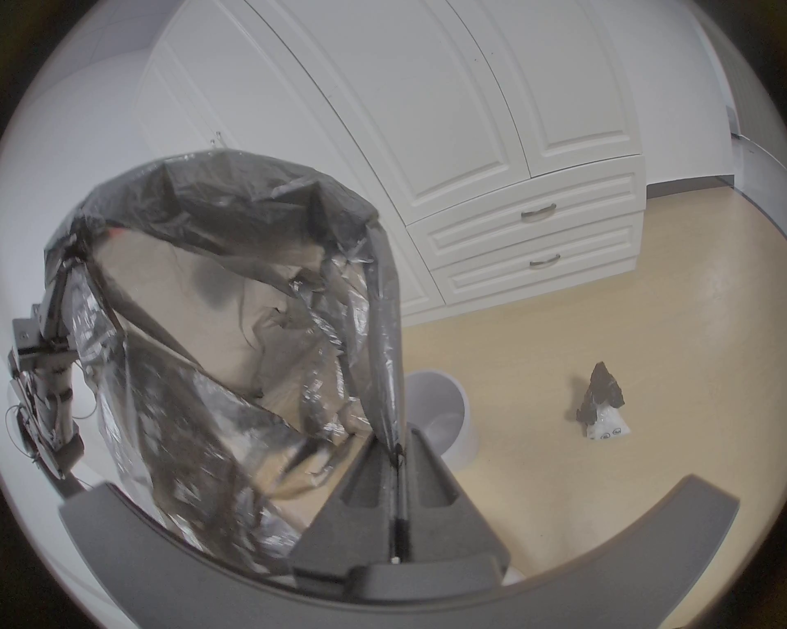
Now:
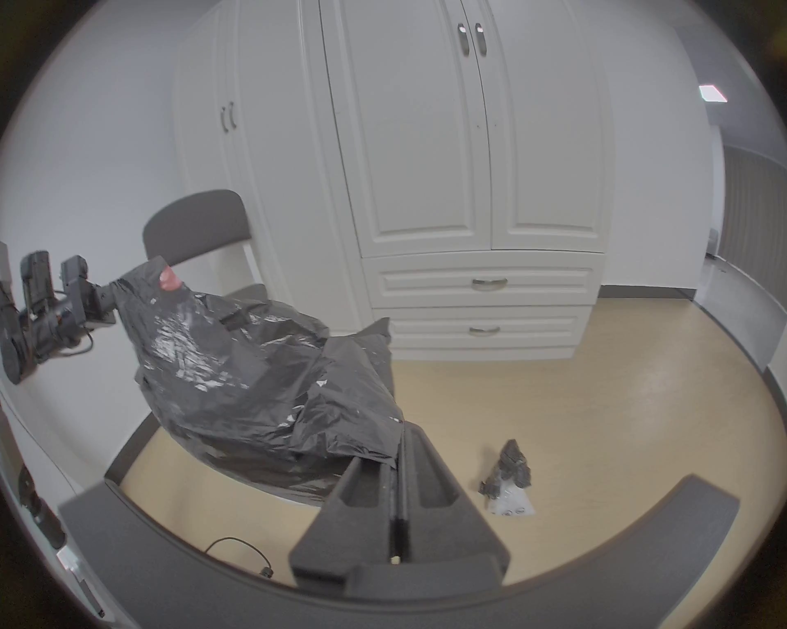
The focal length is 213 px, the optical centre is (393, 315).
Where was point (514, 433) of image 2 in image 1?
[598, 356]
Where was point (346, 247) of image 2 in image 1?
[387, 220]
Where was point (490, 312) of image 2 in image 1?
[546, 241]
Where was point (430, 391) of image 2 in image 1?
[507, 334]
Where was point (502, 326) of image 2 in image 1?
[561, 252]
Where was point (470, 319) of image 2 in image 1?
[528, 254]
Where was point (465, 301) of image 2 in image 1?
[519, 237]
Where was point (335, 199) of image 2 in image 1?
[360, 179]
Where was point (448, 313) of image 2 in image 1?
[505, 254]
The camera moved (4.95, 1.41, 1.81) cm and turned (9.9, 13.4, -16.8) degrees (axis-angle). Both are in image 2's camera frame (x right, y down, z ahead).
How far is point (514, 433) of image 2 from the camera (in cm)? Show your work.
Match in image 1: (598, 356)
Lens distortion: too large to triangulate
Estimated depth ≈ 52.9 cm
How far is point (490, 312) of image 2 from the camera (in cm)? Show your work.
Match in image 1: (546, 241)
Lens distortion: too large to triangulate
Estimated depth ≈ 67.5 cm
